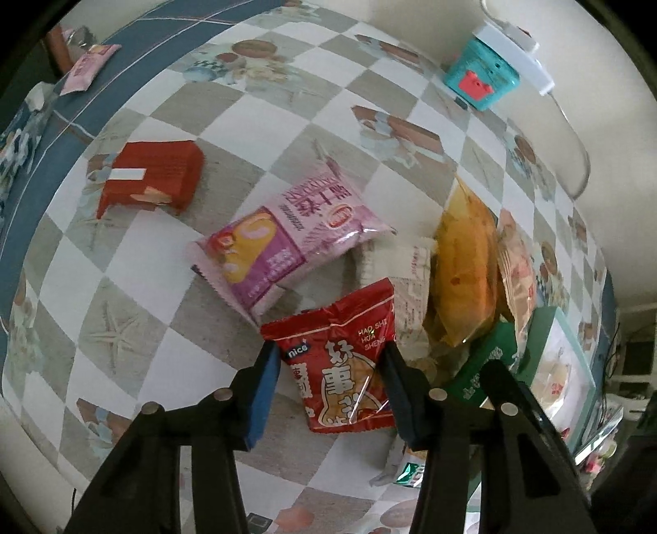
> How much larger is the depth of pixel (x=140, y=279) than that of pixel (x=297, y=326) in cm?
2.3
> How far away does pixel (x=214, y=326) sit from the point where this was shot in cm?
14.2
> Pixel (x=226, y=263) closer than 20 cm to the lens? Answer yes or no.
Yes
> How far does pixel (x=214, y=326) sit from pixel (x=140, y=279) in cm?
6.1
> how much further back is pixel (x=394, y=205) compared to pixel (x=380, y=408)
[cm]
6.8
> How far off is pixel (x=266, y=455) from whoever took this picture in cm?
13.7
